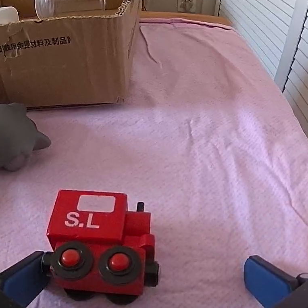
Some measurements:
Seen from the camera, the red toy train @ (100, 241) lies at a depth of 12.7 cm.
The distance of the red toy train @ (100, 241) from the surface at (150, 146) is about 9.6 cm.
From where the picture was taken, the surface at (28, 33) is about 18.7 cm away.
The surface at (273, 236) sits 15.7 cm from the camera.
